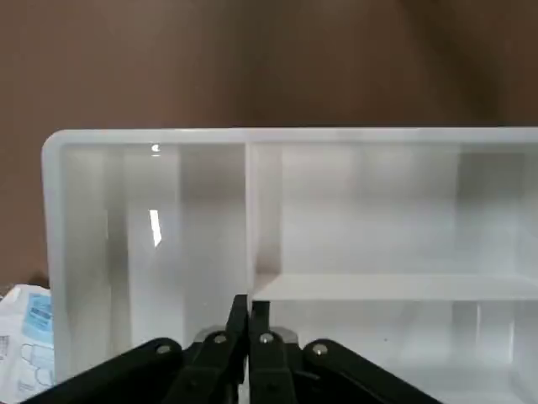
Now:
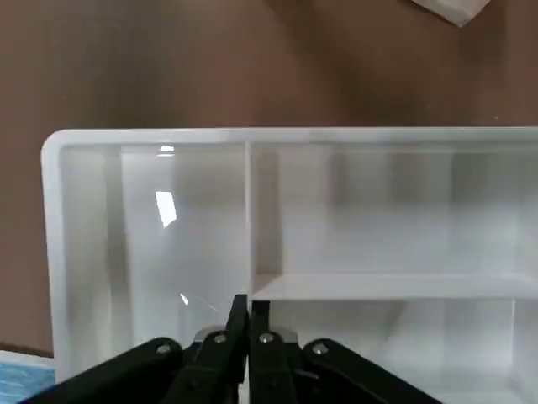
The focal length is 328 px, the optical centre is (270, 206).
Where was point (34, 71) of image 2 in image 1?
[174, 60]
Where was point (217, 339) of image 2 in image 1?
on the gripper
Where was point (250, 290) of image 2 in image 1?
moved
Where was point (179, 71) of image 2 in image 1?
[306, 63]
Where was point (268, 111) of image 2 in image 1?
[389, 106]
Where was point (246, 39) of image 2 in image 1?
[372, 33]
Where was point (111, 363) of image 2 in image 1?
on the gripper
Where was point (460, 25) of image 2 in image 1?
out of view
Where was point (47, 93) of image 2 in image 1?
[184, 82]
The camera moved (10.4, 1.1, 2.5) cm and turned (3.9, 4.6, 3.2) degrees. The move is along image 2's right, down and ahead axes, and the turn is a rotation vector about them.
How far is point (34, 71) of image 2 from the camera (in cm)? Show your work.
In image 1: (174, 60)
Lens distortion: small
Without the rotation = (174, 60) rotated by (-3.9, -4.6, -3.2) degrees = (140, 89)
Shift in x = 140 − 34 = 106 px
Pixels from centre = 140 − 270 = -130 px
Depth = (focal length × move right − pixels from centre × move ahead) / shift = (328 × 10.4 − (-130) × 2.5) / 106 = (3411.2 − (-325)) / 106 = 3736.2 / 106 = 35.2 cm
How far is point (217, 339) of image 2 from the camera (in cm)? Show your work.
In image 1: it moves with the camera, so can't triangulate
Depth ≈ 10.9 cm
